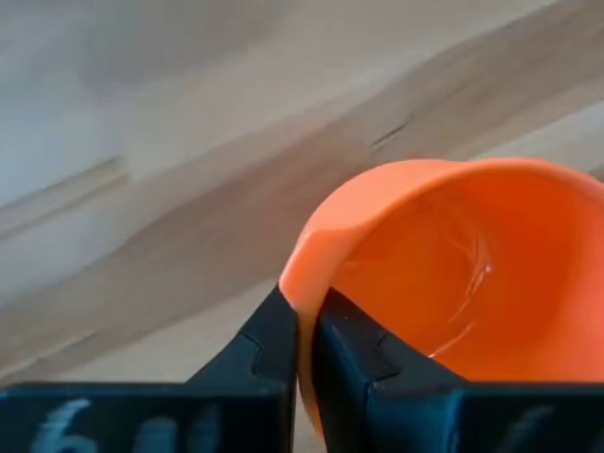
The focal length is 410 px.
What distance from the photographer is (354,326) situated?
7.9 cm

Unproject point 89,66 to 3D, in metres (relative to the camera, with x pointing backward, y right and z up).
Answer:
(-0.135, -0.074, 0.056)

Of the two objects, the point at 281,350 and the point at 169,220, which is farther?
the point at 169,220

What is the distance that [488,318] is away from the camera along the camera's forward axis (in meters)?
0.138

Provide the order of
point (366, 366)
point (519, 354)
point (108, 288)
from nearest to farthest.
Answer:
point (366, 366) → point (519, 354) → point (108, 288)

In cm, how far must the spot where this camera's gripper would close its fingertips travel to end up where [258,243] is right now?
5.7

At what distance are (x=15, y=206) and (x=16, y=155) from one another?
0.019m

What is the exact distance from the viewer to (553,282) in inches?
5.01

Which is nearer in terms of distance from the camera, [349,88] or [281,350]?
[281,350]

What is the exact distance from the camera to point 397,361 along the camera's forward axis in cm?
6.6

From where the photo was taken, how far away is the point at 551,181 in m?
0.111

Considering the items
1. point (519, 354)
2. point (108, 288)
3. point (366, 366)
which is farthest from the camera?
point (108, 288)

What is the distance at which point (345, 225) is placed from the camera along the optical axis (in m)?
0.091

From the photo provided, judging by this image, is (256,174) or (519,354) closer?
(519,354)

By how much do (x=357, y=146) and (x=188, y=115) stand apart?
6.6cm

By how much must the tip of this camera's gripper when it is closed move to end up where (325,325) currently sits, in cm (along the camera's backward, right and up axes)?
(2.9, 0.4, 0.0)

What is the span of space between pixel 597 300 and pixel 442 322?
43mm

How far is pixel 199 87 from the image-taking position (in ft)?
0.476

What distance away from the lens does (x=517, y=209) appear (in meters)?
0.124

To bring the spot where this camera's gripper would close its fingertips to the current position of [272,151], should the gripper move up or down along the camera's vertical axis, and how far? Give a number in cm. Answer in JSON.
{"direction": "up", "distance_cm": 4.9}

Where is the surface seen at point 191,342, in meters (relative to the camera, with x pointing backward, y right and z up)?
(-0.165, -0.046, -0.048)

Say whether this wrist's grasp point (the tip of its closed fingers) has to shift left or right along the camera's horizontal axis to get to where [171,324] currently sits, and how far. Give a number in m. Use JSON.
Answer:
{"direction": "left", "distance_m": 0.053}

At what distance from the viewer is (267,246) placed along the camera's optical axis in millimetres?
164

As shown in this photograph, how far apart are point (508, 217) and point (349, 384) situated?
3.40 inches

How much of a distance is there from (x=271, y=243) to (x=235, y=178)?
30 millimetres

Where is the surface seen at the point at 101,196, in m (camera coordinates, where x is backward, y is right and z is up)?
(-0.145, -0.074, 0.011)

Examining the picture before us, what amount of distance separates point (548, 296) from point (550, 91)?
0.096m
